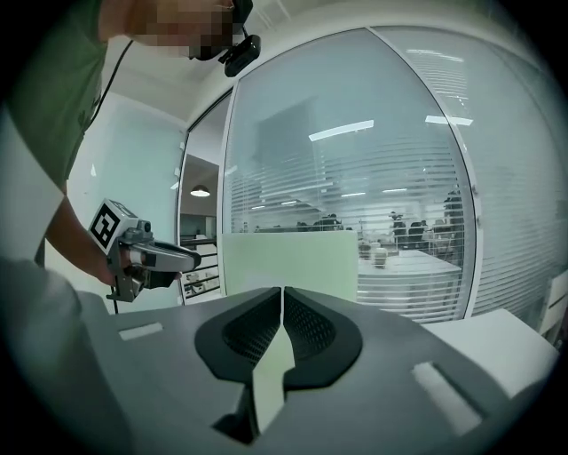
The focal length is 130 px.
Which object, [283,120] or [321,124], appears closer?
[321,124]

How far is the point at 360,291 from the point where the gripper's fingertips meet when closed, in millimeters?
441

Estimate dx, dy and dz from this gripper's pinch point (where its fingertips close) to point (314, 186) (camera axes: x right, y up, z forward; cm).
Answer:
(12.5, 19.1, 40.5)

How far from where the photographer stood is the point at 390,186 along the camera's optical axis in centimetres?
36.4

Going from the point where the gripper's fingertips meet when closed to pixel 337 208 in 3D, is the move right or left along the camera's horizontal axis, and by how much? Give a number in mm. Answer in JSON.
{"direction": "right", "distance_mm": 199}

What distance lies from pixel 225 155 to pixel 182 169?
84.7 cm

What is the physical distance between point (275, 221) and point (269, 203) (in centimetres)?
9.6

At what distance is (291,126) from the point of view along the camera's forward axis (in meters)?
0.577

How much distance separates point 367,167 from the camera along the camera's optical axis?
1.333 feet

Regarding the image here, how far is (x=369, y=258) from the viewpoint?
0.393 metres

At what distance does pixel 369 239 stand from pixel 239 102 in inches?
50.05

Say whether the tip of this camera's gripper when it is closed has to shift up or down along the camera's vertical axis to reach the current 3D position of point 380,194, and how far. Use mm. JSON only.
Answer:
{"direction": "up", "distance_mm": 142}

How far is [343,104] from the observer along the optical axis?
44.3cm

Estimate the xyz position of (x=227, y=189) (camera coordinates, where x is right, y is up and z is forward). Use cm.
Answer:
(-32.8, 17.9, 72.3)

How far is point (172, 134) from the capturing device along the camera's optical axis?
40.54 inches

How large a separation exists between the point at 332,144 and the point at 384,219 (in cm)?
34.3

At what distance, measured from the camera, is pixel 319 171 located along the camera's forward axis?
0.502 m

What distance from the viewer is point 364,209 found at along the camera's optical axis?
41.3cm

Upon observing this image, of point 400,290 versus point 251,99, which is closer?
point 400,290

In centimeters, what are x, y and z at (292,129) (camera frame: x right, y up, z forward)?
(3.7, 44.4, 57.3)

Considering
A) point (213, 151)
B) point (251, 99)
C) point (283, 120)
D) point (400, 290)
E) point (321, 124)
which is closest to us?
point (400, 290)

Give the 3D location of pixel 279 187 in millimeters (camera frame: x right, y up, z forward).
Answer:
(-26, 151, 599)

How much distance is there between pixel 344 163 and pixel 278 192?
0.305 meters

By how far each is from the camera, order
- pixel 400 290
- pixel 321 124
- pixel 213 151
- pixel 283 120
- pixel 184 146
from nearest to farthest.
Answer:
pixel 400 290
pixel 321 124
pixel 283 120
pixel 184 146
pixel 213 151

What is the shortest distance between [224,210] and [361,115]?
2.643ft

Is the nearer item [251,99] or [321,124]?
[321,124]

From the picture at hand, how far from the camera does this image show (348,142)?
0.441 meters
